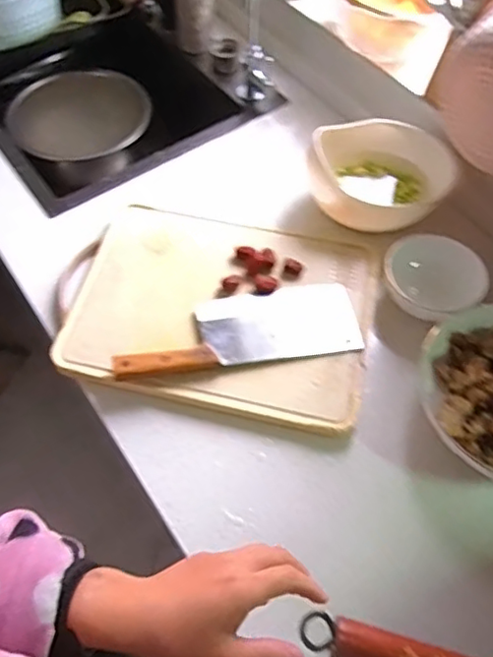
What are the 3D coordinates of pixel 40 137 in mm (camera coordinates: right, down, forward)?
(-448, -417, 1267)

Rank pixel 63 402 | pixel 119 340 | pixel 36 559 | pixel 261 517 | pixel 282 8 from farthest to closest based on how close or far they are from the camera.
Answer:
pixel 63 402, pixel 282 8, pixel 119 340, pixel 261 517, pixel 36 559

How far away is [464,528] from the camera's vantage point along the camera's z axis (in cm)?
65.5

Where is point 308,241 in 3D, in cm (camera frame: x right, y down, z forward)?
(8.4, -12.1, 83.0)

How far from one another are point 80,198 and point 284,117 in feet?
1.307

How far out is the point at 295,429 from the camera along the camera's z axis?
697 millimetres

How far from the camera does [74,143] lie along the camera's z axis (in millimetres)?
1312

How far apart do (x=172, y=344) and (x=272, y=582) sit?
15.17 inches

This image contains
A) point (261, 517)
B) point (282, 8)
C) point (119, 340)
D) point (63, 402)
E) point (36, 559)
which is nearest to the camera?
point (36, 559)

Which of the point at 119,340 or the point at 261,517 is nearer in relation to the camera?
the point at 261,517

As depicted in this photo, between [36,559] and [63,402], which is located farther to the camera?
[63,402]

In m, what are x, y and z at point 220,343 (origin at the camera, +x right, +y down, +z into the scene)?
(-0.032, 0.018, 0.730)

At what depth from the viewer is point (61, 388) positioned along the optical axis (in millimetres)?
1582

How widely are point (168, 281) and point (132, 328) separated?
83mm

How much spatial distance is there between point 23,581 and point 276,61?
86.1 cm

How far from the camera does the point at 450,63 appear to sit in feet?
2.486

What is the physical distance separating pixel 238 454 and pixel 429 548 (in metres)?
0.220

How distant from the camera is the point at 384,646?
455mm

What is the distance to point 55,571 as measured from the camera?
372 mm

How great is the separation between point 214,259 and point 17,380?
99.3cm

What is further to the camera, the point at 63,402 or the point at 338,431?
the point at 63,402

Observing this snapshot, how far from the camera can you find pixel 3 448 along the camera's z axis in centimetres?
155.3

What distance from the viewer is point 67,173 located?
114.0 cm
